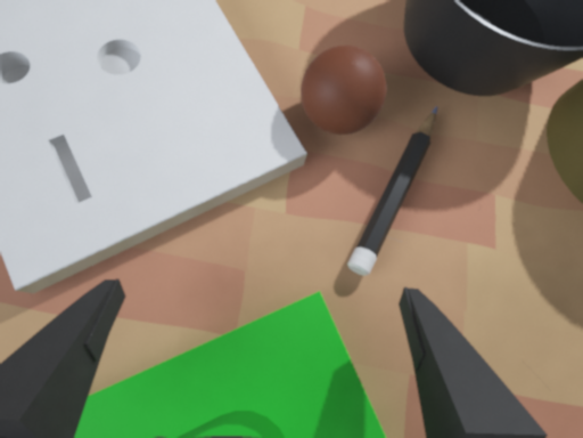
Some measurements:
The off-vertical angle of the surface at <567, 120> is 0 degrees.
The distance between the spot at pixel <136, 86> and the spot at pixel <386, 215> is 13.0 cm.
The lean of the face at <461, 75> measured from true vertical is 17 degrees.
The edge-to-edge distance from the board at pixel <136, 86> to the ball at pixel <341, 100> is 1.0 cm.
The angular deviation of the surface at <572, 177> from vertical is 0 degrees.
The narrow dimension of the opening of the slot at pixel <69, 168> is 0.7 cm.
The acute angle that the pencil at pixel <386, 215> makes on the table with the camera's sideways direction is 62 degrees.
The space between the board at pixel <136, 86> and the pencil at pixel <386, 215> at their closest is 4.0 cm.
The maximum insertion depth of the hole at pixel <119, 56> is 0.6 cm.
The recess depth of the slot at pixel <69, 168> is 0.5 cm.
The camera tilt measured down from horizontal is 73 degrees.
